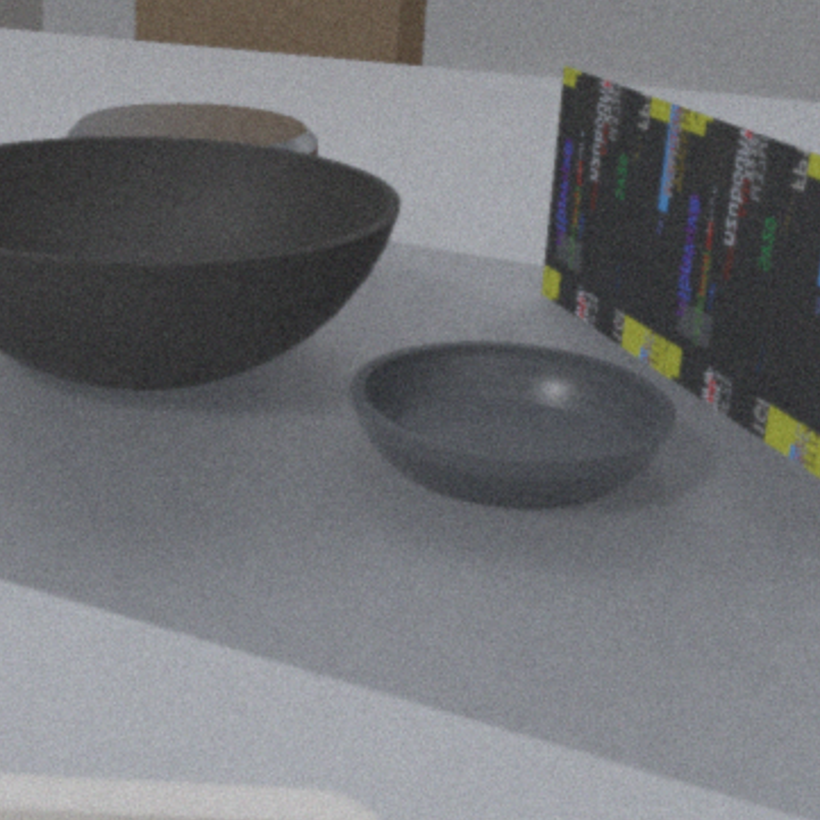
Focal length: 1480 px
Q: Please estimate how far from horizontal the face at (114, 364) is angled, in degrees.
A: 44°
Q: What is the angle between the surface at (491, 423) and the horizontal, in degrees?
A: 0°
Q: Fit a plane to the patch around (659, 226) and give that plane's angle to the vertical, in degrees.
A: 0°
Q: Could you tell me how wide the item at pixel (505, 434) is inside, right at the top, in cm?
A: 6.6 cm
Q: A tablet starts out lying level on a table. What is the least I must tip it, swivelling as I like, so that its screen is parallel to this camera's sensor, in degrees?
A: 68°
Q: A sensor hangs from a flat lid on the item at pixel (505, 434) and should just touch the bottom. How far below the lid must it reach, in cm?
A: 1.2 cm
